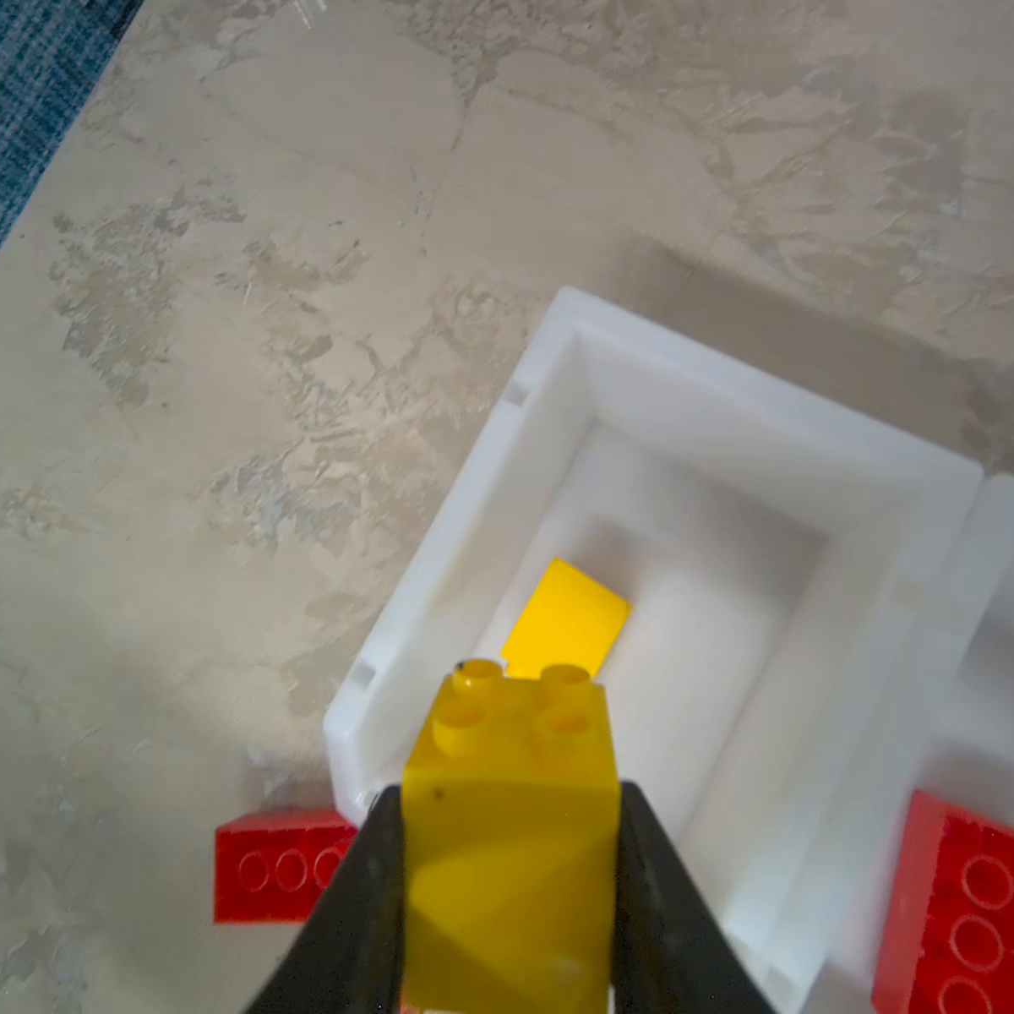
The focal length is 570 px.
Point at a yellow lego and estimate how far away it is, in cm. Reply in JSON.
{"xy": [509, 793], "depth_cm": 8.3}
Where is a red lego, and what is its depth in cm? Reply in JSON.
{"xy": [977, 874], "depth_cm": 16.8}
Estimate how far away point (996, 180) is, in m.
0.229
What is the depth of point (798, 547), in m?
0.215
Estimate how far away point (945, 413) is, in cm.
21.6
